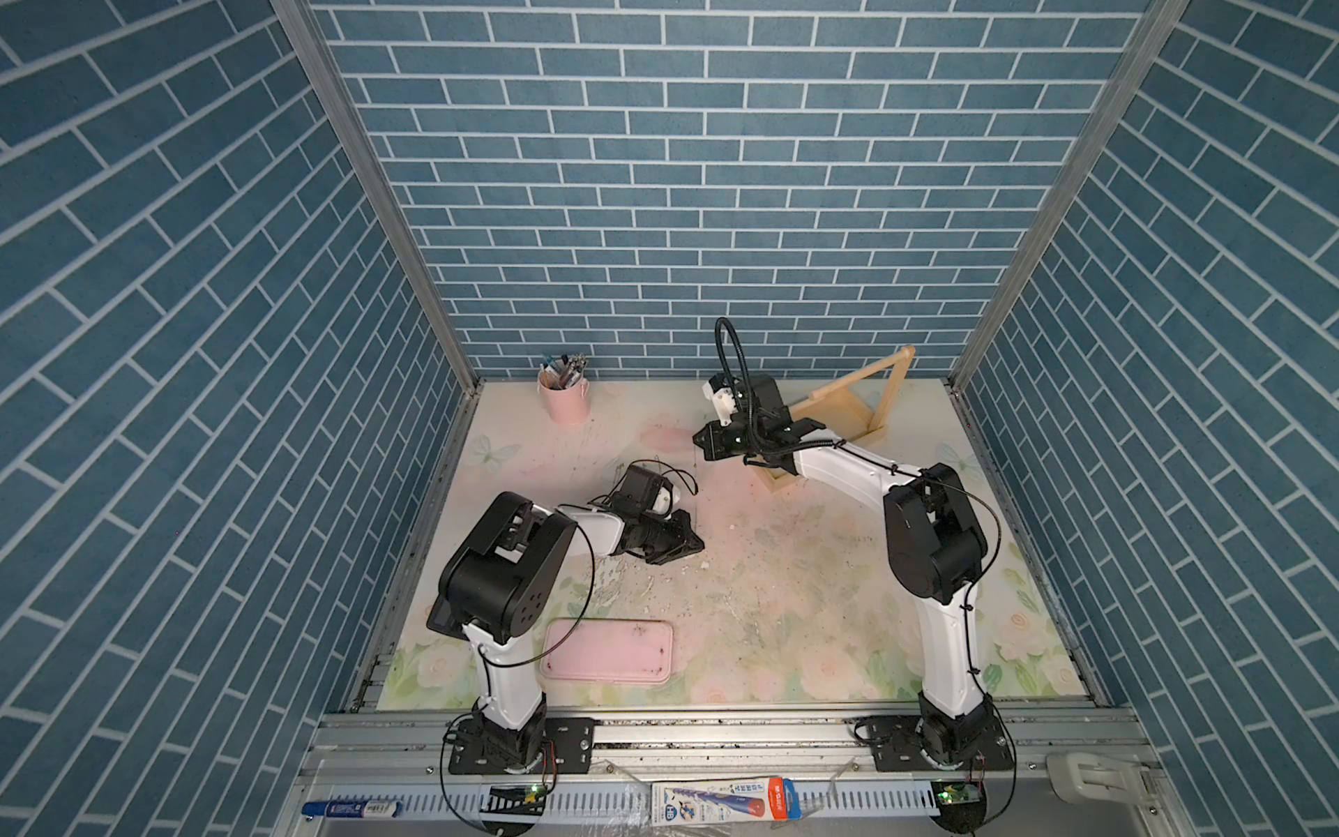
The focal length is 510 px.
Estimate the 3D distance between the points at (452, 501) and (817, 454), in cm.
75.0
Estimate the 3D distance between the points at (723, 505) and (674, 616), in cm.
23.7
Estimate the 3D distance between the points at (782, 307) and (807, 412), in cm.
25.7
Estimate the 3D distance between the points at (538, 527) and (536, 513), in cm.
1.6
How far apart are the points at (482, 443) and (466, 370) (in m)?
0.212
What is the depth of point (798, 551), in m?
0.964
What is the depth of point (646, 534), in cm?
83.4
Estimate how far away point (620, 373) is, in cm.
126.1
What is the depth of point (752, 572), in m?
0.934
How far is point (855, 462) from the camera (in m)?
0.641
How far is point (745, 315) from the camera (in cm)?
112.5
